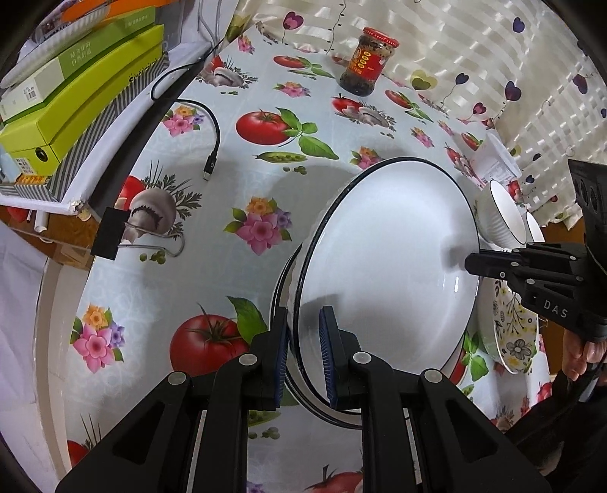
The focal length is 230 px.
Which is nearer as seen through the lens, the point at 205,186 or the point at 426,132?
the point at 205,186

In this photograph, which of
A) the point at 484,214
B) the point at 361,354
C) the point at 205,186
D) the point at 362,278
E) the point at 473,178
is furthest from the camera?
the point at 473,178

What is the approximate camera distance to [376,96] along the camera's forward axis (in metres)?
0.374

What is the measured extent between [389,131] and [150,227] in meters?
0.362

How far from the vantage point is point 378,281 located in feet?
0.510

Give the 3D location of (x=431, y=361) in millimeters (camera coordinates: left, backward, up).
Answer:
(-113, -164, -94)

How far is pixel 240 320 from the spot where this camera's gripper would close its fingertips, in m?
0.067

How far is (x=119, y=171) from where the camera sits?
213 mm

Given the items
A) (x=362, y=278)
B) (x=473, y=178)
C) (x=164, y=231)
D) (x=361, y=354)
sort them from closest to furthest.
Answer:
(x=361, y=354)
(x=362, y=278)
(x=164, y=231)
(x=473, y=178)

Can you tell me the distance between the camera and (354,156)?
0.272 meters

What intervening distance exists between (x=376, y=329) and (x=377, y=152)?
0.791ft

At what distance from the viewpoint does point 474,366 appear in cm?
21.2

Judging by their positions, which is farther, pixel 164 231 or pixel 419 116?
pixel 419 116

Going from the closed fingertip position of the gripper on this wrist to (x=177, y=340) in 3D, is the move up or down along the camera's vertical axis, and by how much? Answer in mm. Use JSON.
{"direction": "down", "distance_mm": 32}

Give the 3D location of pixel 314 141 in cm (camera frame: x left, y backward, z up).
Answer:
(-1.5, -26.4, 14.0)

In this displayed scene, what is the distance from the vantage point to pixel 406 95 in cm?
43.0

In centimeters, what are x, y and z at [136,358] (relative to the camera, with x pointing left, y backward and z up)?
(13.2, -13.7, -8.3)

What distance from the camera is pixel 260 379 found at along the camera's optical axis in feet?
0.233

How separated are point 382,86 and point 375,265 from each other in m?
0.488

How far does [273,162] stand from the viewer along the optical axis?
236 millimetres

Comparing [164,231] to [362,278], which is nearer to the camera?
[362,278]

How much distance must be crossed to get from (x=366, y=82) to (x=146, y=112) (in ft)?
1.216

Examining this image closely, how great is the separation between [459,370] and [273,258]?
0.824 ft

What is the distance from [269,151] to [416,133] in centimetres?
29.4

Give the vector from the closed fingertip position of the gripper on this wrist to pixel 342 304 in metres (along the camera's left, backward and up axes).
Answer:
(-0.026, -0.013, 0.003)

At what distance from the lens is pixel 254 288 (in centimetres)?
18.6

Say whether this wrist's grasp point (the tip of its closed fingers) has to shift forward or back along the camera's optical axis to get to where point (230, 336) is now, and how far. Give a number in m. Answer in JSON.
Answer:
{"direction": "forward", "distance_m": 0.036}
